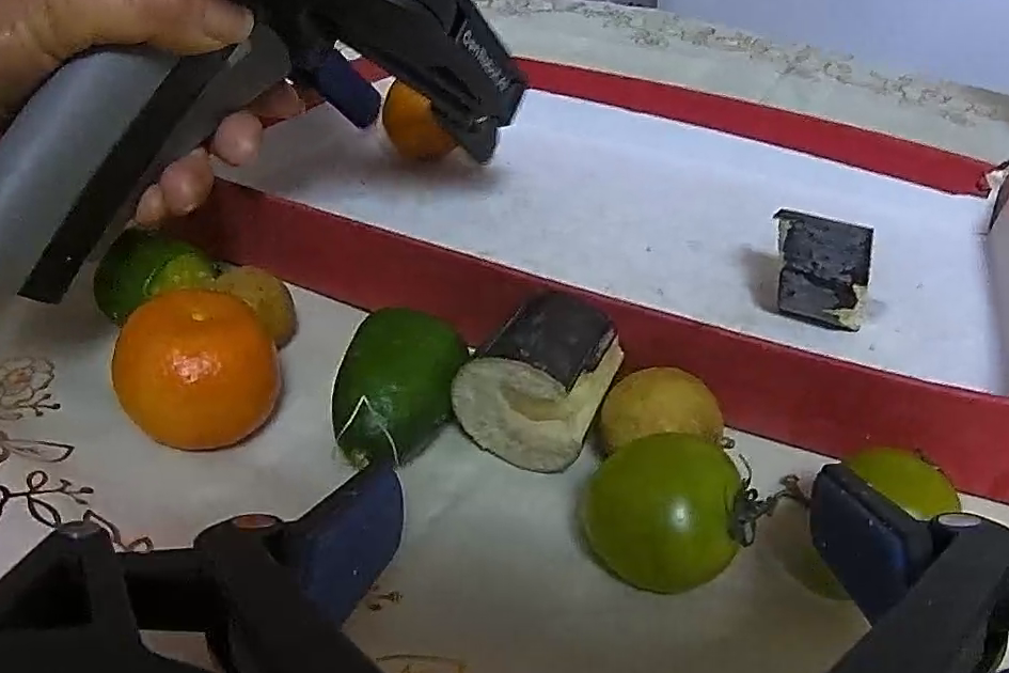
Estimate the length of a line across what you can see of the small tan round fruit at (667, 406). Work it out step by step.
Real size ≈ 2.9 cm
Edge pixels: (600, 412), (718, 403)
Size in pixels = √((718 - 600)² + (412 - 403)²) = 118 px
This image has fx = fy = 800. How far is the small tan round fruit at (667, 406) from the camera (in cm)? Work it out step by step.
Depth = focal length × real size / size in pixels = 800 × 2.9 / 118 = 19.7 cm
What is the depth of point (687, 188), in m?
0.352
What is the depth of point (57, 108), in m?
0.153
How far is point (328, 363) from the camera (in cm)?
22.2
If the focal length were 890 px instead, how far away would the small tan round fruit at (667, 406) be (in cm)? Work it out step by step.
Depth = focal length × real size / size in pixels = 890 × 2.9 / 118 = 21.9 cm
